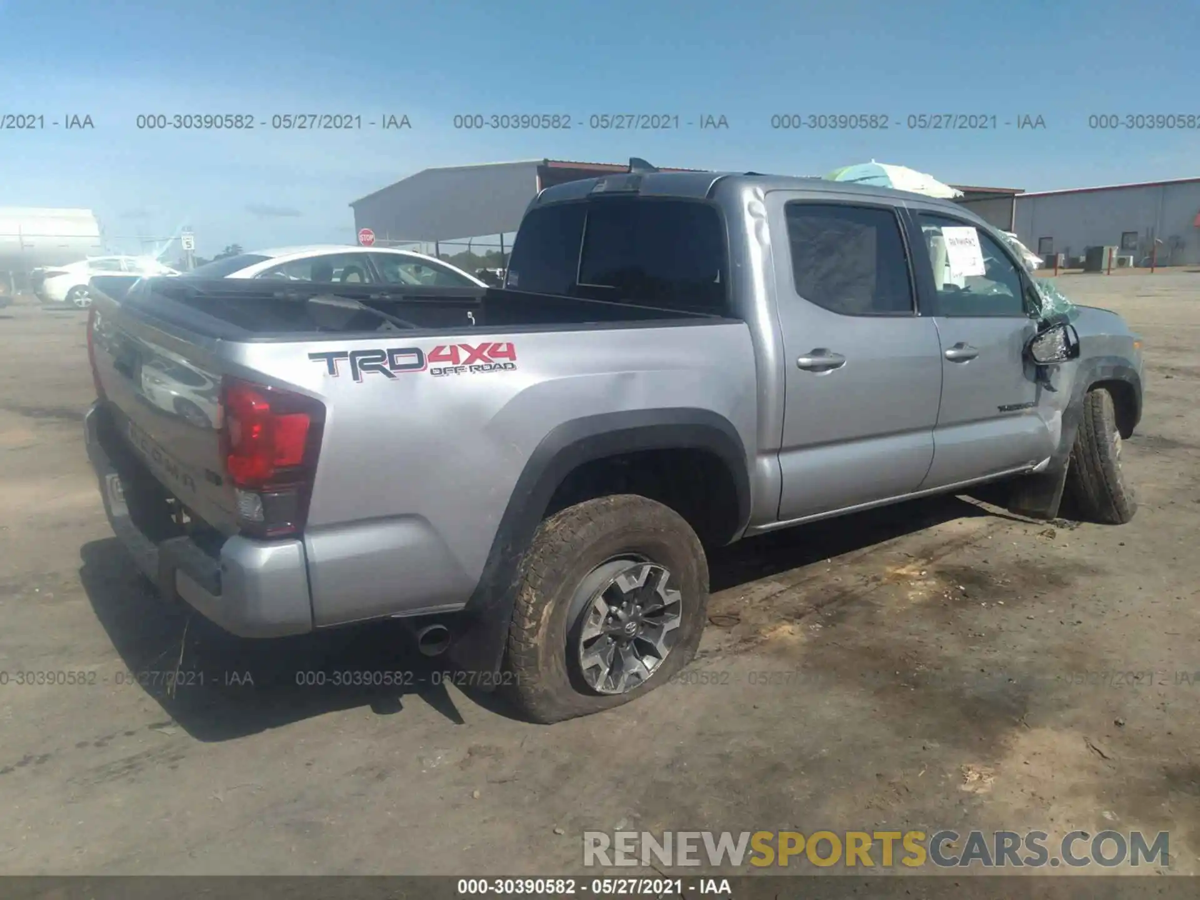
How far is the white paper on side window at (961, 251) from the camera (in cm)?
434.0
